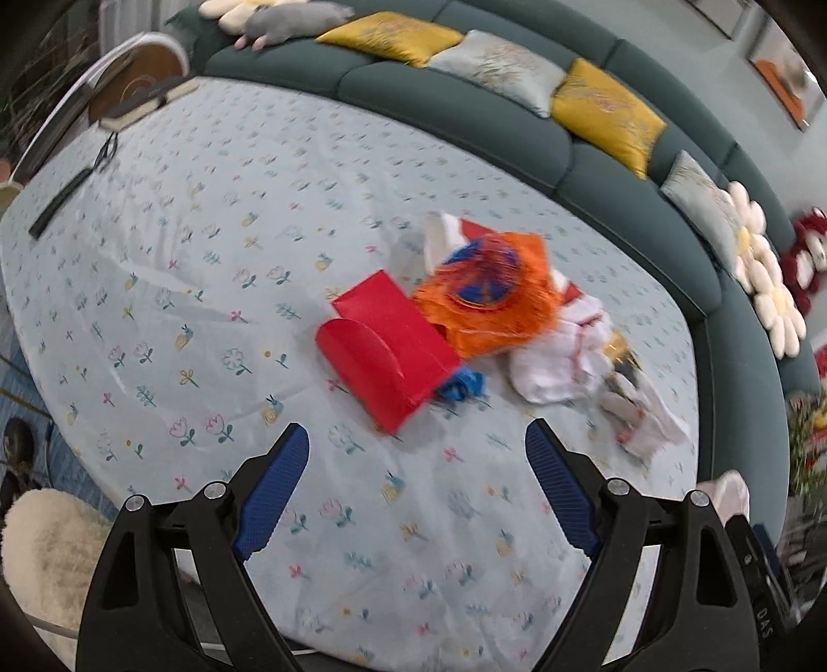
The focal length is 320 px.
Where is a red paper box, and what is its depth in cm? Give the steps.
Pixel: (383, 348)
Edge pixels: (338, 297), (426, 400)
Size in pixels = √((426 - 338)² + (400 - 297)²) = 135 px
Physical size ≈ 8.9 cm
Depth = focal length · physical size / size in pixels = 320 · 8.9 / 135 = 21.1 cm
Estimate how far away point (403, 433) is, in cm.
21.3
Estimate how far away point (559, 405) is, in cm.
25.8
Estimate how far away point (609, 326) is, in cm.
26.6
